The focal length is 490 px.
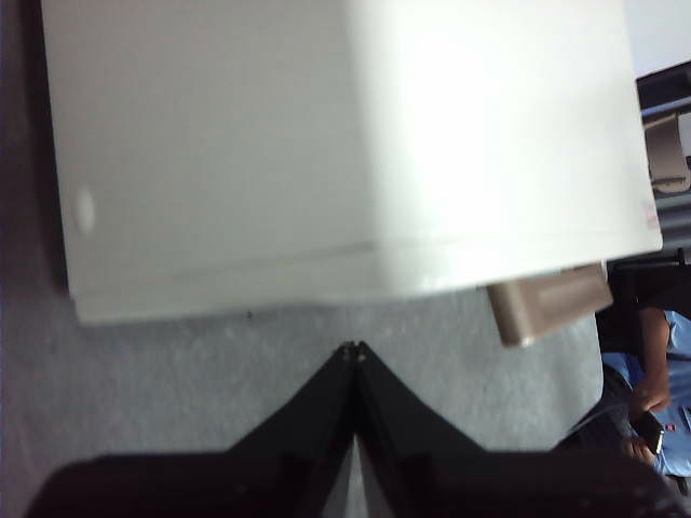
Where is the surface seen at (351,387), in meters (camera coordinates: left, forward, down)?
(0.000, 0.108, 0.028)

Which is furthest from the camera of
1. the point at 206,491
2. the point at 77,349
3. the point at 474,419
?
the point at 474,419

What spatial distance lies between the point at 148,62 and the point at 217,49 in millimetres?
36

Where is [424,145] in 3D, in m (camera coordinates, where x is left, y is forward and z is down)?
(-0.018, 0.124, -0.029)

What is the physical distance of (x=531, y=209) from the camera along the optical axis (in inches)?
6.70

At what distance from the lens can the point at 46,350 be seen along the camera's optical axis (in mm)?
231

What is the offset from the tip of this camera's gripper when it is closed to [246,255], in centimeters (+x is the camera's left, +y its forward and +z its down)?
(3.0, 1.2, -3.1)

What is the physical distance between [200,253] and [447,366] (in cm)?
39.9

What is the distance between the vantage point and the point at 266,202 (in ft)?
0.420

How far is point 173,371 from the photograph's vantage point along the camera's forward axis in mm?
277

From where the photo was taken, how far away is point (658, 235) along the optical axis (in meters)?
0.328

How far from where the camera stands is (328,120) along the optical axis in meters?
0.114

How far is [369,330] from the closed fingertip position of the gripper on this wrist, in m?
0.294

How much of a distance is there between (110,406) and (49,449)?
3.2cm

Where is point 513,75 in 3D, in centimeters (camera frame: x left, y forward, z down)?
(-5.4, 16.6, -6.2)

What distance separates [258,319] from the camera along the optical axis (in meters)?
0.327

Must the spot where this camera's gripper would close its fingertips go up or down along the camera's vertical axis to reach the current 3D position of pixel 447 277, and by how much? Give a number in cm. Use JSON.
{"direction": "up", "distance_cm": 2.5}

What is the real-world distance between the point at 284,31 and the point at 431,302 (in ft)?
1.317

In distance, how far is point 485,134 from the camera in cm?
14.7

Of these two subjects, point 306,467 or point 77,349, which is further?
point 77,349

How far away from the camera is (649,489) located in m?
0.052

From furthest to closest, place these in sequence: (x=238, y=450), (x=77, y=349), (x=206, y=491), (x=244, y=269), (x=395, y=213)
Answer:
(x=77, y=349) > (x=244, y=269) > (x=395, y=213) > (x=238, y=450) > (x=206, y=491)

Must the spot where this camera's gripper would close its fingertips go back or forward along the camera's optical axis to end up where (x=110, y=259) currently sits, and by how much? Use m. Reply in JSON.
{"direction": "forward", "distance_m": 0.058}

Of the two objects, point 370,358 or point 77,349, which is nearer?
point 370,358

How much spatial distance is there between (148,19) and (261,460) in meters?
0.150
